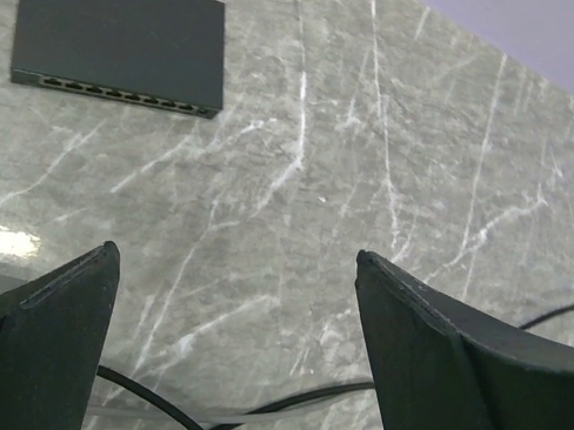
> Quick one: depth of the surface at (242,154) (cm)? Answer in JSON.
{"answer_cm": 40.9}
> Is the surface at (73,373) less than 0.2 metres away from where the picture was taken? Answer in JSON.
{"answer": true}
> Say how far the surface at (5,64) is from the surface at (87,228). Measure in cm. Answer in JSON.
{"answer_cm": 13.4}
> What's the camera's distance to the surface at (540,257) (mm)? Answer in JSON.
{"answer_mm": 618}
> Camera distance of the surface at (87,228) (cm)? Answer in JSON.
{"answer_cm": 33.0}
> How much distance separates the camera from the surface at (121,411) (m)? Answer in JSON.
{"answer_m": 0.316}
